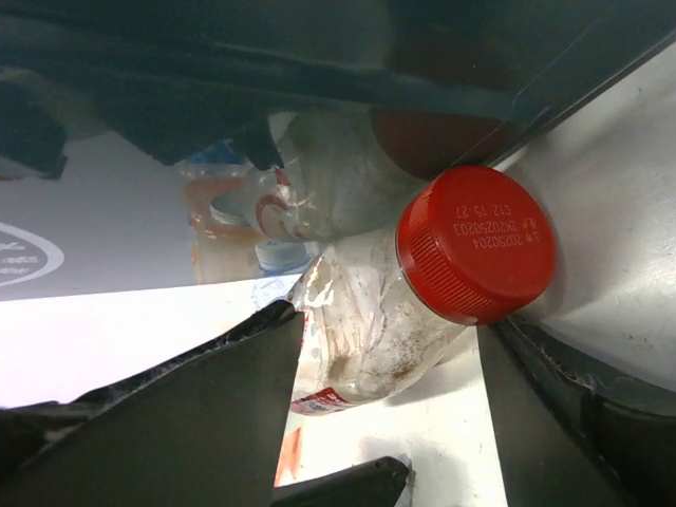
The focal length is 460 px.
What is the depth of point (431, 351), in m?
0.133
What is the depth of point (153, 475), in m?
0.061
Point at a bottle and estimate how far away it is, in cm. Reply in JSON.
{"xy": [416, 280], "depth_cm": 11.1}
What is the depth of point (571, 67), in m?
0.096
